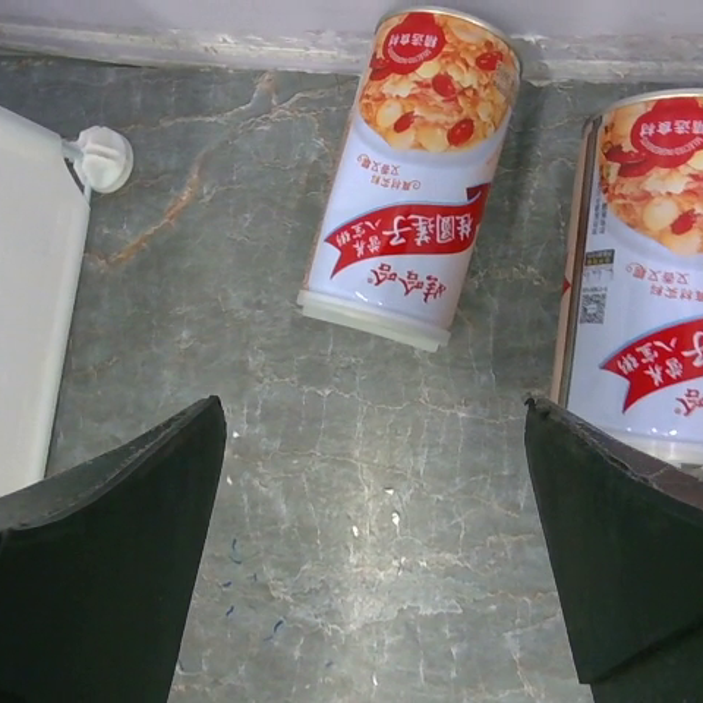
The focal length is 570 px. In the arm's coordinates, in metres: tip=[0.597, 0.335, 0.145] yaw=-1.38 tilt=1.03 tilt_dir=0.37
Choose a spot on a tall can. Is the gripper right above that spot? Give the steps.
Tall can: at (667, 235)
Going straight down, the gripper lands at: (448, 418)
Error right in the image ≈ 0.083 m
Error up in the image ≈ 0.058 m
Image right, in the arm's axes = (cos(yaw), sin(yaw)) = (cos(-1.38), sin(-1.38)) = (0.190, -0.982)
Image up, in the arm's axes = (-sin(yaw), cos(yaw)) = (0.982, 0.190)
Move = error right * image right + error up * image up = 0.083 * (0.190, -0.982) + 0.058 * (0.982, 0.190) = (0.073, -0.070) m
Target = tip + move = (0.597, 0.335) + (0.073, -0.070) = (0.670, 0.265) m
Distance to move = sqrt(0.073^2 + (-0.070)^2) = 0.101 m
Lined up (within 0.02 m)? 0.101 >= 0.02, so no
